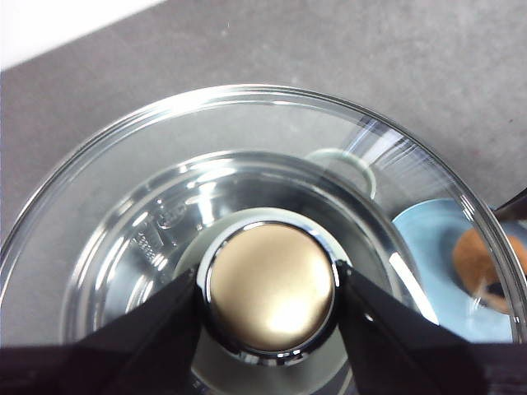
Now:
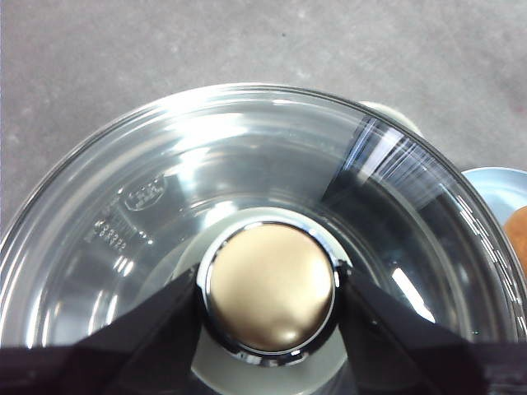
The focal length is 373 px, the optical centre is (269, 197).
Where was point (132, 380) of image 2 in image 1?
on the gripper
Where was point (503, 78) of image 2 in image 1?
[461, 126]
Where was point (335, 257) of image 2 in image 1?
moved
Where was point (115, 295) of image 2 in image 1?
[153, 282]
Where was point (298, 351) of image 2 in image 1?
moved
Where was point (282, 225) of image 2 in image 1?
moved
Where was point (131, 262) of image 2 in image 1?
[164, 259]
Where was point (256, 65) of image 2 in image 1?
[258, 120]
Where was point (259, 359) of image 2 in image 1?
moved
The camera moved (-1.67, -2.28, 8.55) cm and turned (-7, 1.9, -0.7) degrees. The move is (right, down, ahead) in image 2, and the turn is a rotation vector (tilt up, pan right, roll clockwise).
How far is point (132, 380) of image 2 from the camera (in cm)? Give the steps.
In image 1: it moves with the camera, so can't triangulate
Estimated depth ~ 8.1 cm
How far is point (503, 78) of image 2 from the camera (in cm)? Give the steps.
In image 1: (461, 126)
Lens distortion: small
With the camera's turn undone = (461, 126) rotated by (7, -1.9, 0.7) degrees = (452, 81)
Shift in x = 452 - 503 = -51 px
Pixels from centre = 452 - 269 = 183 px
Depth = (focal length * move right - pixels from centre * move ahead) / shift = (373 * (-1.67) - 183 * 8.55) / (-51) = (-622.91 - 1564.65) / (-51) = -2187.56 / (-51) = 42.9 cm
